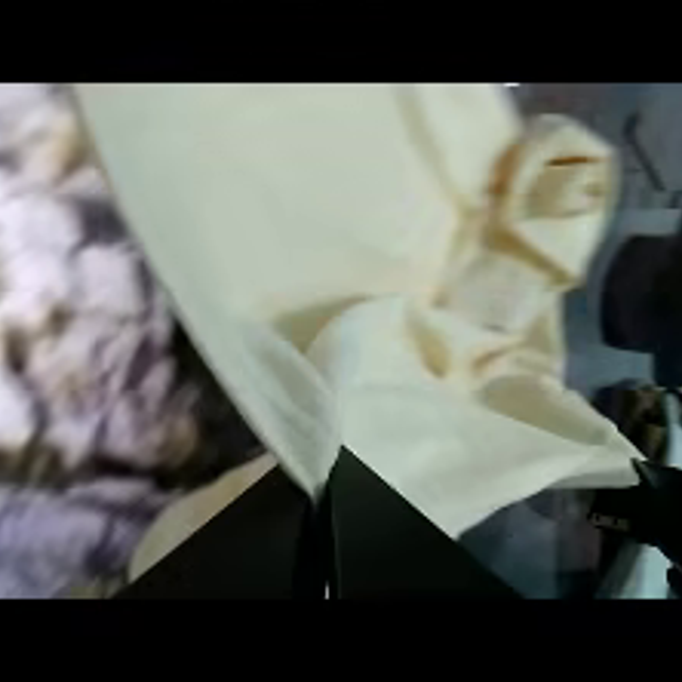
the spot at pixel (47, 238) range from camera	29.4cm.
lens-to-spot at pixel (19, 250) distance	28.7cm.
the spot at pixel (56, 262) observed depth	29.8cm.
